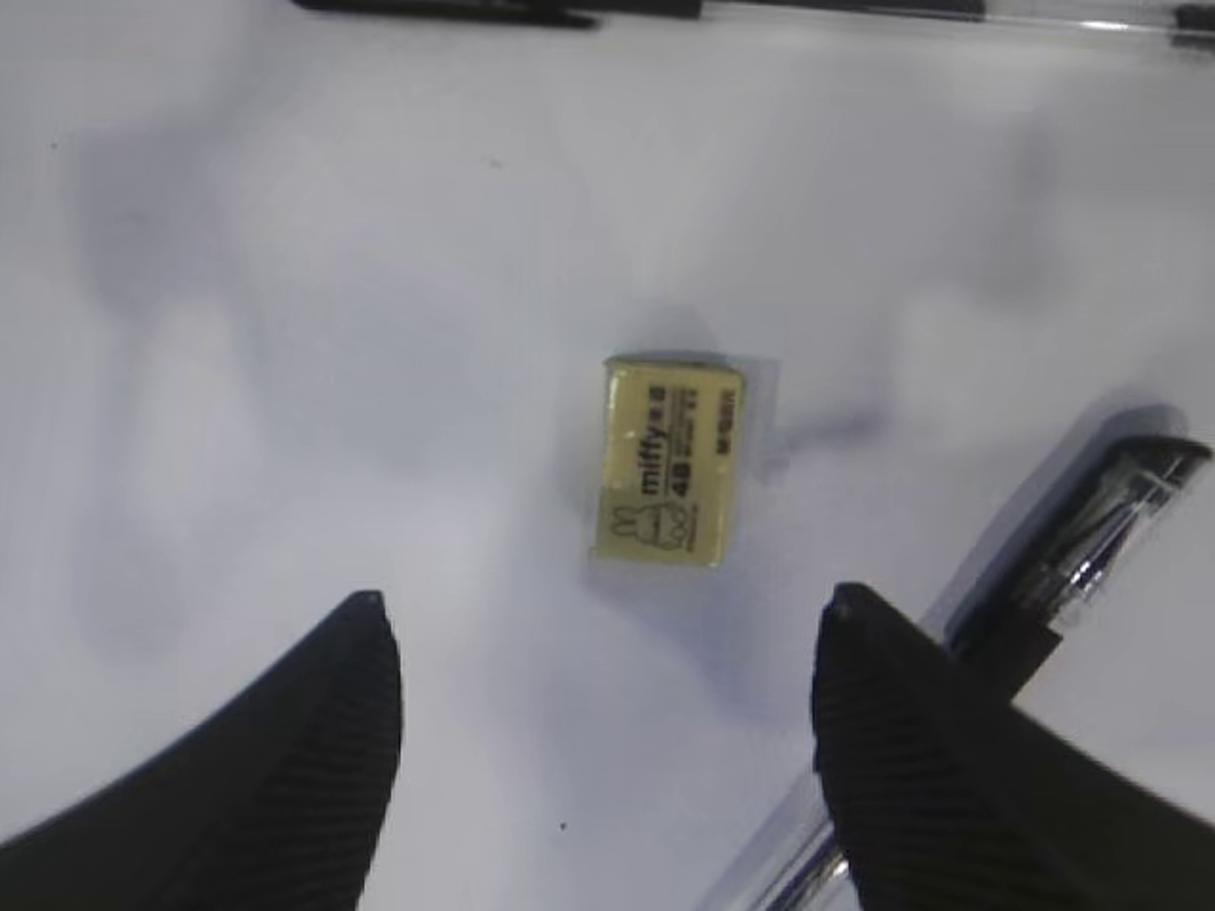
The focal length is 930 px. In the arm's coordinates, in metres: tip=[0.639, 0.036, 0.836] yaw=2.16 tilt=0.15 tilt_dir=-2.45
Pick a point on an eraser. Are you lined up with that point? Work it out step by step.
Eraser: at (665, 458)
Where the gripper would land: (601, 527)
Gap right in the image ≈ 0.010 m
Gap up in the image ≈ 0.011 m
Image right, in the arm's axes = (cos(yaw), sin(yaw)) = (cos(2.16), sin(2.16)) = (-0.556, 0.831)
Image up, in the arm's axes = (-sin(yaw), cos(yaw)) = (-0.831, -0.556)
Move = gap right × image right + gap up × image up = 0.010 × (-0.556, 0.831) + 0.011 × (-0.831, -0.556) = (-0.015, 0.002) m
Goal = tip + move = (0.639, 0.036) + (-0.015, 0.002) = (0.624, 0.038) m
Length of the move = √((-0.015)² + 0.002²) = 0.015 m
Lined up (within 0.02 m)? 0.015 < 0.02, so yes
